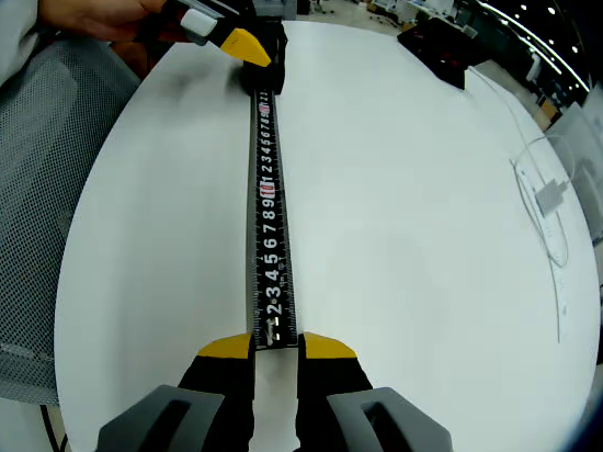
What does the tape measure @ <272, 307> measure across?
2.4 centimetres
